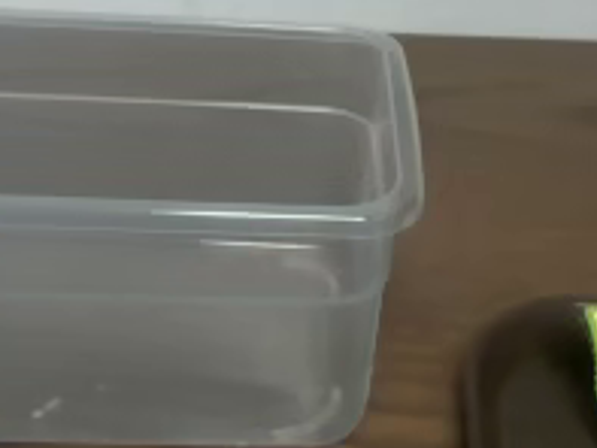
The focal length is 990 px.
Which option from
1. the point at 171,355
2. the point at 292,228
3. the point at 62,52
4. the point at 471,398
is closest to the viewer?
the point at 292,228

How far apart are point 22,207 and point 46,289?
1.26 inches

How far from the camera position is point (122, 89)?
0.378 meters

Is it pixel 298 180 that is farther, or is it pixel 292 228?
pixel 298 180

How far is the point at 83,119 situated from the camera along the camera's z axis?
0.385 m

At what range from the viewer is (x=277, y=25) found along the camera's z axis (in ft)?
1.197

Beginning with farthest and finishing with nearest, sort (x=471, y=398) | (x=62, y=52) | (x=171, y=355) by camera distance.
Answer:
(x=62, y=52), (x=471, y=398), (x=171, y=355)

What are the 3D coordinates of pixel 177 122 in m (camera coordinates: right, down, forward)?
(-0.047, -0.040, 0.384)

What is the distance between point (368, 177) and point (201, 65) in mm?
81

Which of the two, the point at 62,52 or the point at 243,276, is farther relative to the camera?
the point at 62,52

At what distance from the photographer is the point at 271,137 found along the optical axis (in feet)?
1.260

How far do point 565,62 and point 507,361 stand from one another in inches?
11.37

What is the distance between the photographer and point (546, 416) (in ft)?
1.106

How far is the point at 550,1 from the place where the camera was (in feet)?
1.982

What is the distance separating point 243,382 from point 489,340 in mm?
108

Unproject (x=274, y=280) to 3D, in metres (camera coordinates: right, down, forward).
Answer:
(-0.007, 0.016, 0.281)

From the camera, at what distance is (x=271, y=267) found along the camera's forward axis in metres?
0.278

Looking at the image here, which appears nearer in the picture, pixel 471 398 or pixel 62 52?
pixel 471 398

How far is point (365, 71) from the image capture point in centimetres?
36.6

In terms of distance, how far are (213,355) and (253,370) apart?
0.014 m

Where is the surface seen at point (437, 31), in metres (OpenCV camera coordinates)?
(0.088, -0.122, 0.615)

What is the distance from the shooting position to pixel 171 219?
26.6cm

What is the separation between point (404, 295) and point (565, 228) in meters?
0.093
